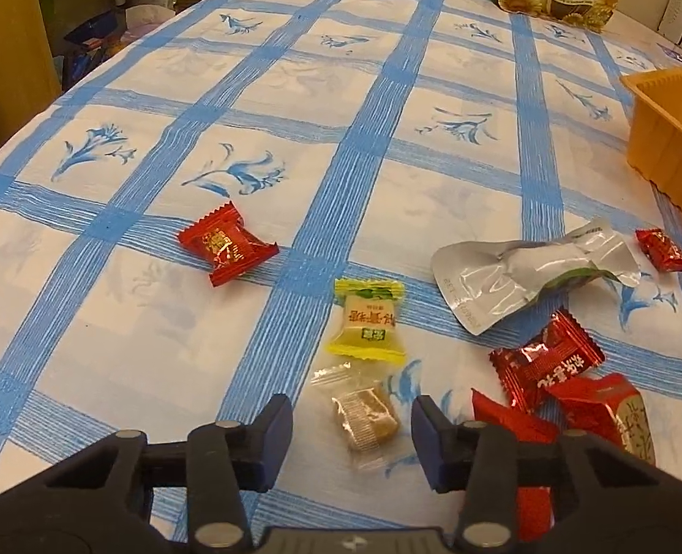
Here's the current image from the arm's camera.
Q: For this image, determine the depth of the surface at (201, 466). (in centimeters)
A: The surface at (201, 466) sits 7.9 cm from the camera.
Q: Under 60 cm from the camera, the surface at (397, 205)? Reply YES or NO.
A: YES
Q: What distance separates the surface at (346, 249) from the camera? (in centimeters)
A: Along the camera's viewing axis, the surface at (346, 249) is 23.2 cm out.
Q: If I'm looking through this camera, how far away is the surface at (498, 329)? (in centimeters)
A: The range from the camera to the surface at (498, 329) is 20.8 cm.
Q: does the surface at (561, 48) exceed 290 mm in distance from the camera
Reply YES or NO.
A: YES
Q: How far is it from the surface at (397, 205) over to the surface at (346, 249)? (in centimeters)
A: distance from the surface at (397, 205) to the surface at (346, 249) is roughly 4.5 cm
